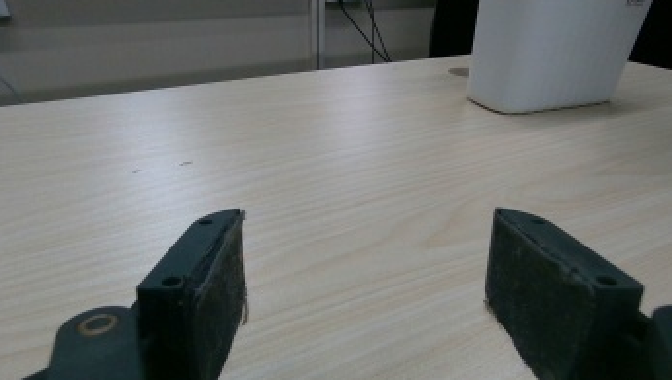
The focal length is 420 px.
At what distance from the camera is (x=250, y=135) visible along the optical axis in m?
0.361

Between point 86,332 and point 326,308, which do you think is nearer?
point 86,332

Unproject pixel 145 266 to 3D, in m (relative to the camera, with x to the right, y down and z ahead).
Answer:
(-0.095, 0.038, 0.209)

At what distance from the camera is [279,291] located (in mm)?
194

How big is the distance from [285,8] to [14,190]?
1.454 m

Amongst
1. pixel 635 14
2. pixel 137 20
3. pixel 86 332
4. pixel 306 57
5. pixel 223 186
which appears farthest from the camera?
pixel 306 57

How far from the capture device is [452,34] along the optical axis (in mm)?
1507

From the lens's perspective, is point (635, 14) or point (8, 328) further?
point (635, 14)

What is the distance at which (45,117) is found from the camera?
38.9cm

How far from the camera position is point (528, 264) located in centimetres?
8.3

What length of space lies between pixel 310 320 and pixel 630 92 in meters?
0.506

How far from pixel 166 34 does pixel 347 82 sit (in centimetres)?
115.2

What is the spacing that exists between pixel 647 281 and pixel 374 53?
67.11 inches

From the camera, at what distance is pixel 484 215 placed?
255mm

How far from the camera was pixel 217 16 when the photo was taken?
147.0 cm

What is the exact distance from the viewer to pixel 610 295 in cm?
6.6

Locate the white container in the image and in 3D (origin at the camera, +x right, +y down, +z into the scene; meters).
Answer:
(560, 39), at (0.188, -0.126, 0.359)

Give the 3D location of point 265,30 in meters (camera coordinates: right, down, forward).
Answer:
(-0.258, -0.585, 1.571)
